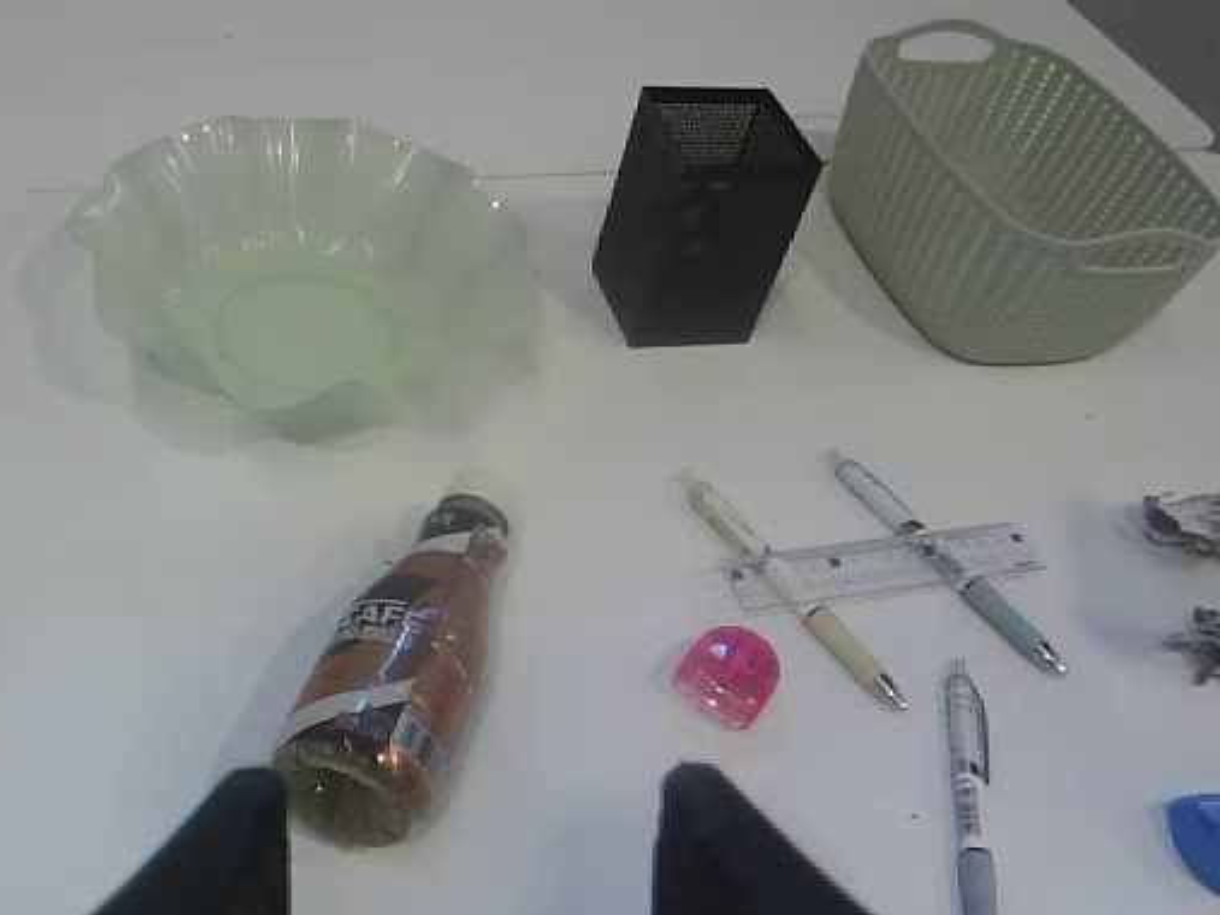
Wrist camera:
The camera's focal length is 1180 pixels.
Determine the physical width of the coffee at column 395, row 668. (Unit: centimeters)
5.9
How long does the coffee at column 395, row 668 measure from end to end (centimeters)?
14.9
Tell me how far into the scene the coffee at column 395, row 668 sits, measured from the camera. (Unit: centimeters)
40.6
